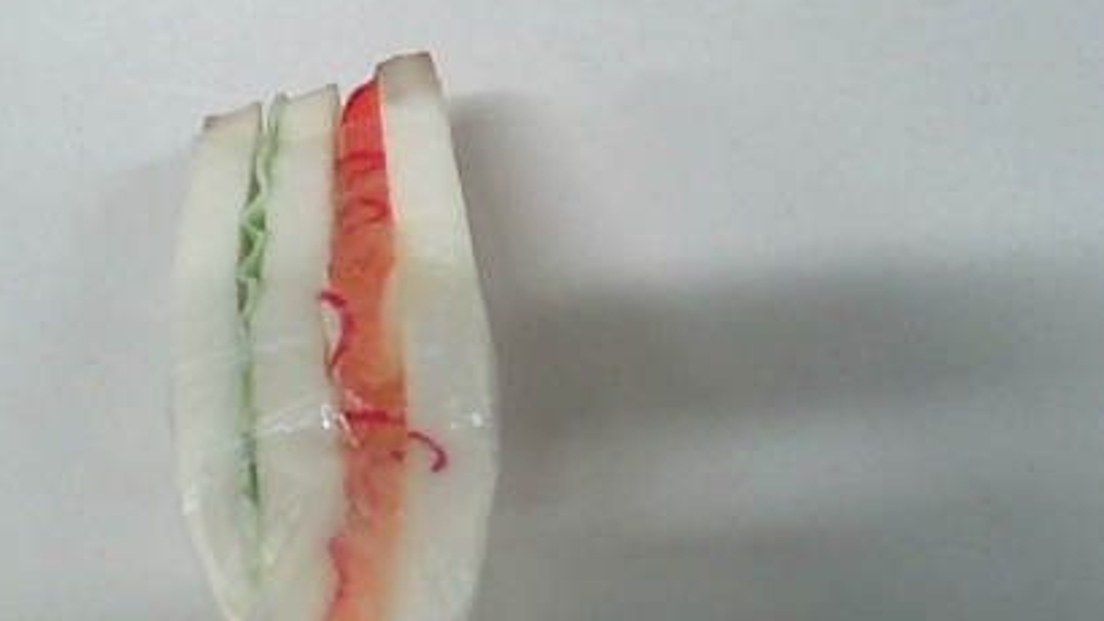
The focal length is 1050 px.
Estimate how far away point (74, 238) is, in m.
0.249
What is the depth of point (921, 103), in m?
0.224
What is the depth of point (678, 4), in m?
0.225
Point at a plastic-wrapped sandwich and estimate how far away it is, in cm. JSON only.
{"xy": [333, 341], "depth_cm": 15.7}
